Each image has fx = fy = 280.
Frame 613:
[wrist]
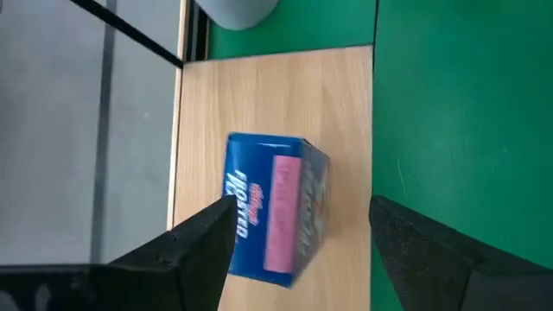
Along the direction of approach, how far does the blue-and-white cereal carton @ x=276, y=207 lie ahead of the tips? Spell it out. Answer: twenty-one millimetres
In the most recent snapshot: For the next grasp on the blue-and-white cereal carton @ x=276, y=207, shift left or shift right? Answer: left
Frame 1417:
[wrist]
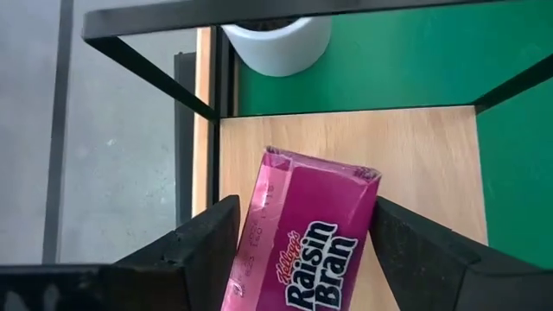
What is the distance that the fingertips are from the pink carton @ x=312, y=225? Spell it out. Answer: nineteen millimetres
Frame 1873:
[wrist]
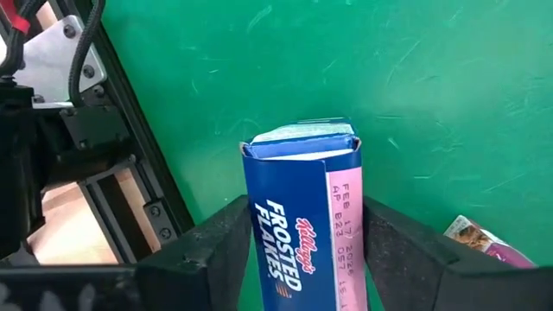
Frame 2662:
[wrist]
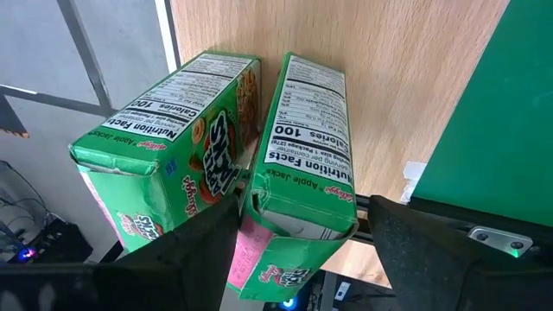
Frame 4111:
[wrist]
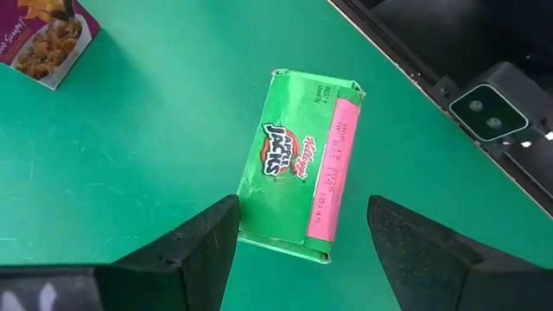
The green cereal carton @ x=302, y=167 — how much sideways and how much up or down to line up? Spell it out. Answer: one millimetre to the left, fourteen millimetres up
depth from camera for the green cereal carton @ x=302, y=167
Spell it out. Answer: one hundred ten millimetres
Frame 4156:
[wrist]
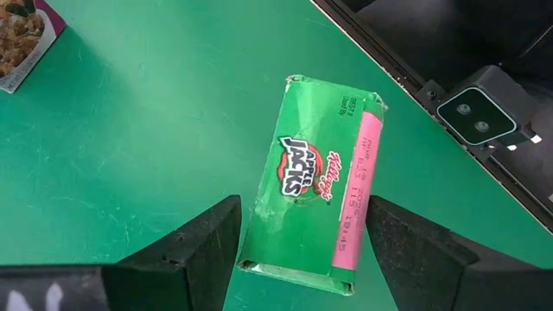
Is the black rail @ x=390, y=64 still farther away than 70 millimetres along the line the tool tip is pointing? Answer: yes
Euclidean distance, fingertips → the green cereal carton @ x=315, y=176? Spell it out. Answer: nineteen millimetres
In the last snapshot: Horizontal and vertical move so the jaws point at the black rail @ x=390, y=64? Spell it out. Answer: eighty-seven millimetres to the right, forty-nine millimetres up
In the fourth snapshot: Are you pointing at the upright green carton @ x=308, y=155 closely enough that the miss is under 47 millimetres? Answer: yes
